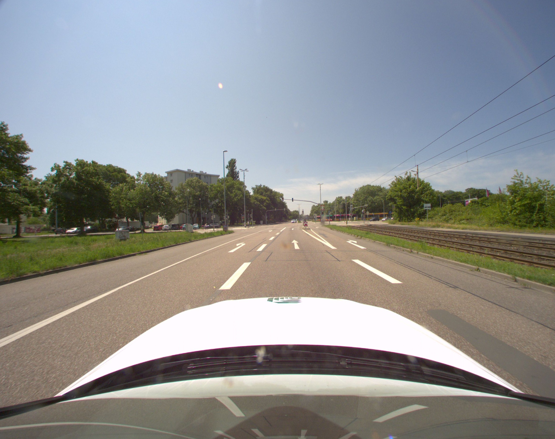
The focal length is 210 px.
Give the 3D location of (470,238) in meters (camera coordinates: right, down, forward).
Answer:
(12.83, 1.33, 14.06)

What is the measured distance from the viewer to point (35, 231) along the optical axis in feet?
196

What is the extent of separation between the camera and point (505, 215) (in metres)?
22.1

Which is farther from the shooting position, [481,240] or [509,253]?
[481,240]

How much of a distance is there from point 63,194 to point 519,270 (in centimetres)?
5095

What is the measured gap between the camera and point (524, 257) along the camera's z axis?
8160mm

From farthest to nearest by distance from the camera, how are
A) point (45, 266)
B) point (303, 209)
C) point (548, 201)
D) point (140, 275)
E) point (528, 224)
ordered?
point (303, 209) → point (528, 224) → point (548, 201) → point (45, 266) → point (140, 275)

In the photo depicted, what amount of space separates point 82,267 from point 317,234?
55.6ft

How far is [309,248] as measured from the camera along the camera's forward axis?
11097mm

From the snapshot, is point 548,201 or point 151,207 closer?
point 548,201

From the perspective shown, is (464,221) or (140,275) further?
(464,221)

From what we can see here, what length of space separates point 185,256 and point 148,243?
737cm

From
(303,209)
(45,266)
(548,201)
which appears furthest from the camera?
(303,209)

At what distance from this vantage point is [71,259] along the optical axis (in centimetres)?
926

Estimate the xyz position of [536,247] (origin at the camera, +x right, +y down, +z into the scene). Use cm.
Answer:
(1234, 140, 1006)

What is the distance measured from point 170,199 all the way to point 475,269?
142 feet

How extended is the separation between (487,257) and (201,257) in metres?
11.1

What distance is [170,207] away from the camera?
38.4m

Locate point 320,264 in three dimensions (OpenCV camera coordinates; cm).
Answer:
(131, 154, 700)

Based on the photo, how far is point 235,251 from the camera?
10.9 metres

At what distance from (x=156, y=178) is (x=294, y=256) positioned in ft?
134

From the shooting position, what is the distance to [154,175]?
39.6 metres

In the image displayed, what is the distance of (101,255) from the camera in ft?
32.8
